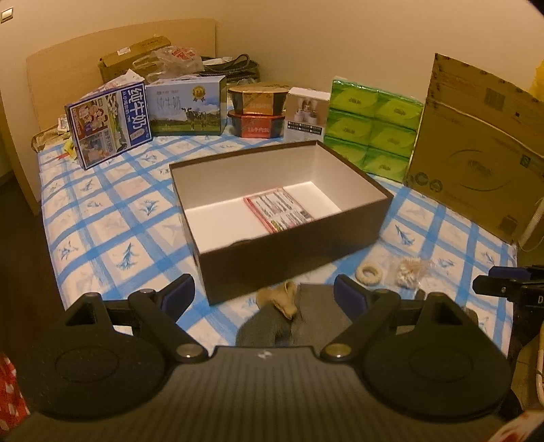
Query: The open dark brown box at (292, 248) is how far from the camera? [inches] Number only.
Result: 13.9
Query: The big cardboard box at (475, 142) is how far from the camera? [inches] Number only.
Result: 17.5
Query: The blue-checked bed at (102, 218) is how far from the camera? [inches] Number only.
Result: 19.4
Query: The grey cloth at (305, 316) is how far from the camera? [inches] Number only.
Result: 12.1
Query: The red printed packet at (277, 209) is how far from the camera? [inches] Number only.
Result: 21.3
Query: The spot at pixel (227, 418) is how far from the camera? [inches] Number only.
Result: 1.5
